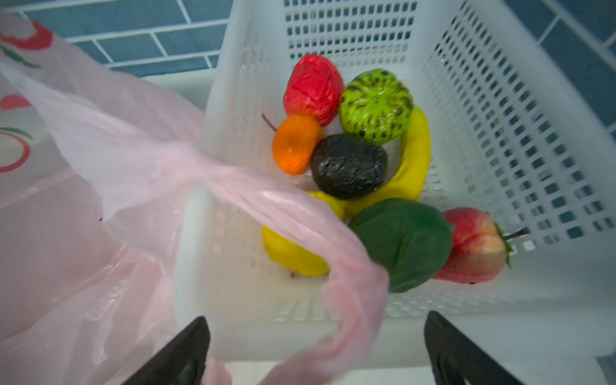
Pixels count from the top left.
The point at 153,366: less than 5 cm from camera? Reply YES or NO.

NO

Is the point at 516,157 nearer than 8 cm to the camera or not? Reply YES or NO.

NO

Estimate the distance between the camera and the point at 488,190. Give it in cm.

21.5 cm

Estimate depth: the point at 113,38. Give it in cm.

34.7 cm

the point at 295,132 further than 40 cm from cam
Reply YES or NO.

NO

